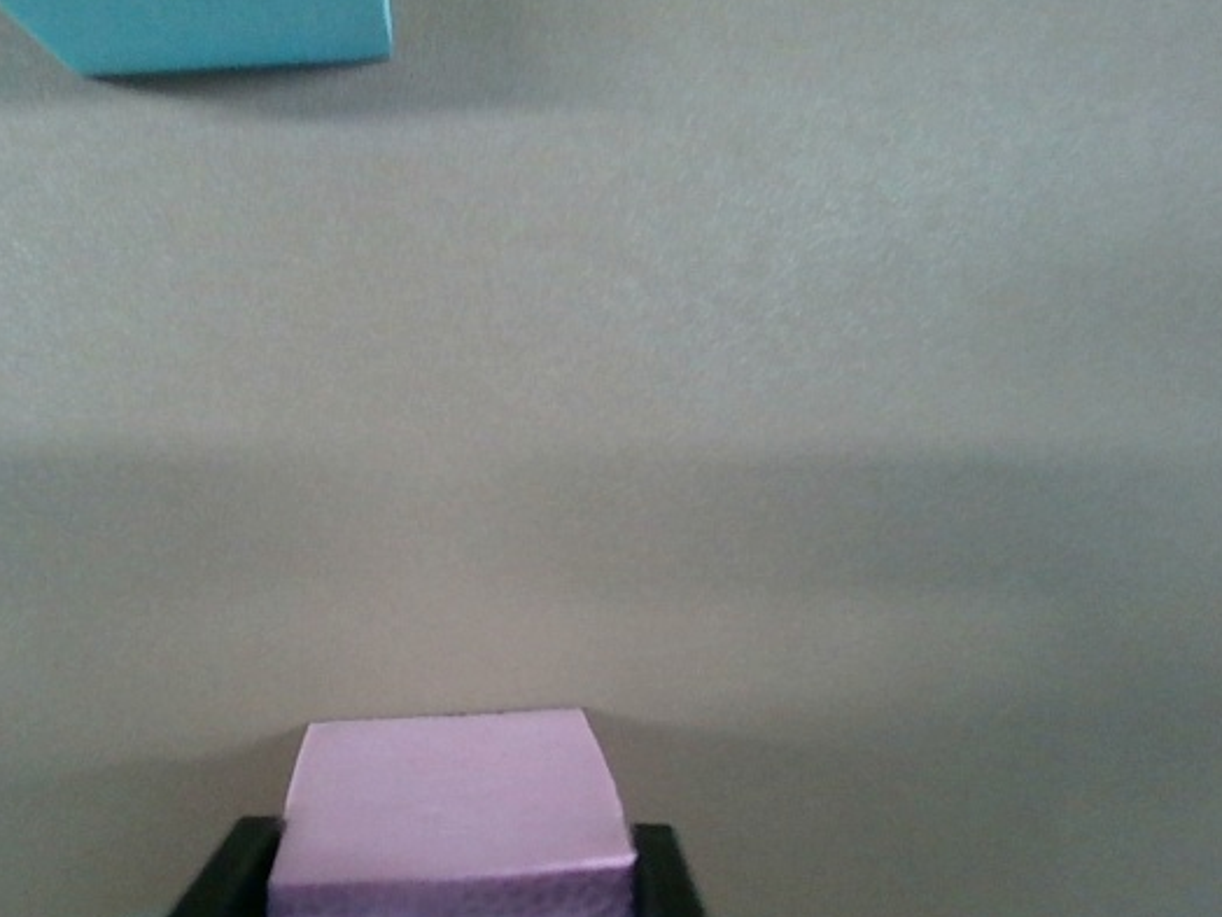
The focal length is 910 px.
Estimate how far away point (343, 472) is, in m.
0.18
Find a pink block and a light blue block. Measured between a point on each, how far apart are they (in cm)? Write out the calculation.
Pink block: at (451, 876), depth: about 13.1 cm
Light blue block: at (204, 22), depth: about 14.9 cm
Difference in the image plane: about 14.2 cm
Depth difference = 14.9 - 13.1 = 1.8 cm
Straight-line distance = sqrt(difference in the image plane^2 + depth difference^2) = sqrt(14.2^2 + 1.8^2) = 14.3 cm
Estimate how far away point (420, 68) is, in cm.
16.9
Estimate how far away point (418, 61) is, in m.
0.17
